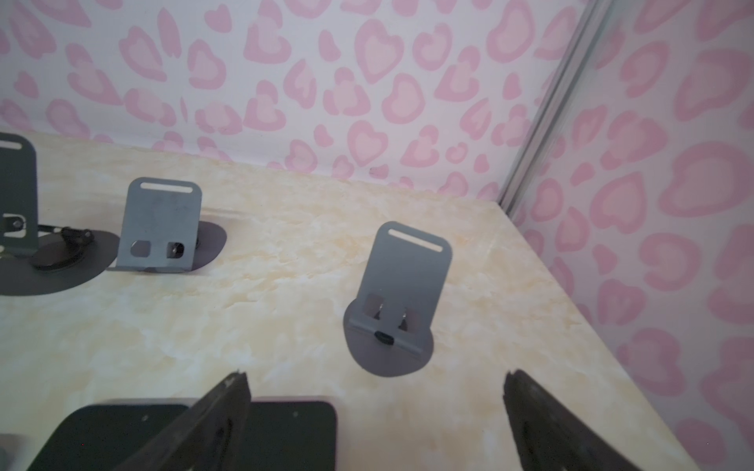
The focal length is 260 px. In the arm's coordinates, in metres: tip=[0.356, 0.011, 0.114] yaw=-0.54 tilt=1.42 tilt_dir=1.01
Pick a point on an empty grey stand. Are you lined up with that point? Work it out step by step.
Empty grey stand: at (401, 293)
Spot straight below the gripper: below the picture
Error right in the picture ~ 0.030 m
Error up in the picture ~ 0.088 m
Picture right, in the arm's axes = (cos(yaw), sin(yaw)) = (cos(-0.54), sin(-0.54)) = (0.858, -0.514)
Picture up, in the arm's axes = (-sin(yaw), cos(yaw)) = (0.514, 0.858)
Move = error right * picture right + error up * picture up = 0.030 * (0.858, -0.514) + 0.088 * (0.514, 0.858) = (0.071, 0.060) m
Goal = tip + move = (0.356, 0.011) + (0.071, 0.060) = (0.427, 0.071) m
Distance to move = sqrt(0.071**2 + 0.060**2) = 0.093 m
Lined up (within 0.02 m)? 0.093 >= 0.02, so no
